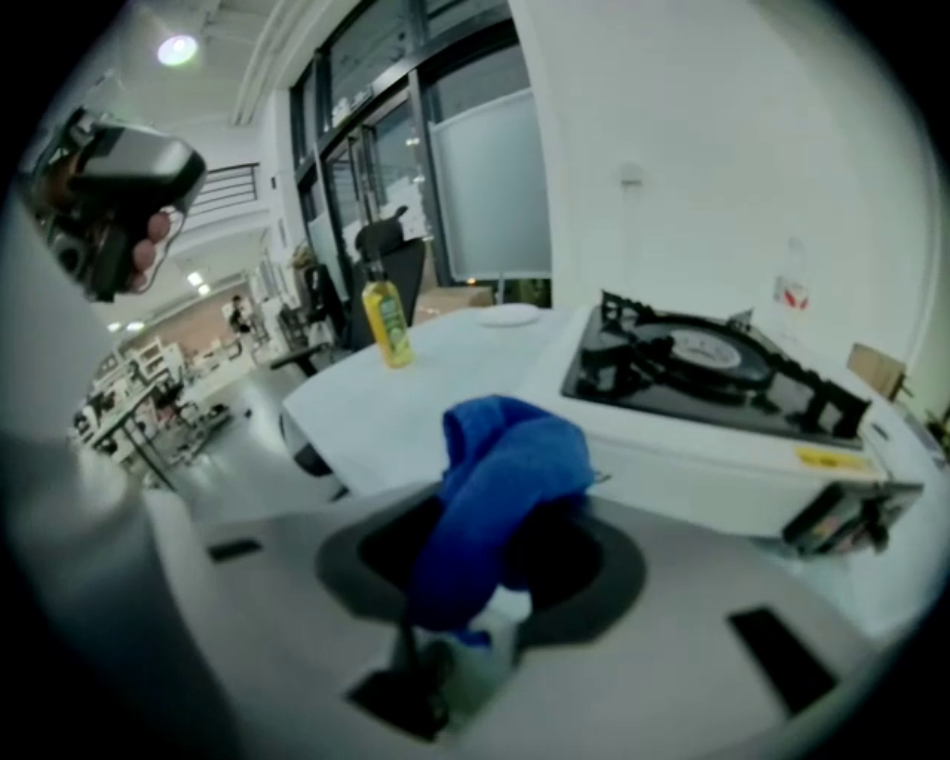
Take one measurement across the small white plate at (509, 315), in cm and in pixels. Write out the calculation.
Physical span: about 15.8 cm
Edge pixels: (478, 314), (538, 314)
Apparent span = 538 - 478 = 60 px
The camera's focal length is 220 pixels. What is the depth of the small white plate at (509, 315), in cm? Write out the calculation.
Distance = focal length * physical span / apparent span = 220 * 15.8 / 60 = 57.9 cm
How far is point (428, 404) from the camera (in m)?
0.274
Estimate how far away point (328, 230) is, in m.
2.303
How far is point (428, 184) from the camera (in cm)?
137.3
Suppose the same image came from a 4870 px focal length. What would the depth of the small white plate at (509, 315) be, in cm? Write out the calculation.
Distance = focal length * physical span / apparent span = 4870 * 15.8 / 60 = 1282.4 cm
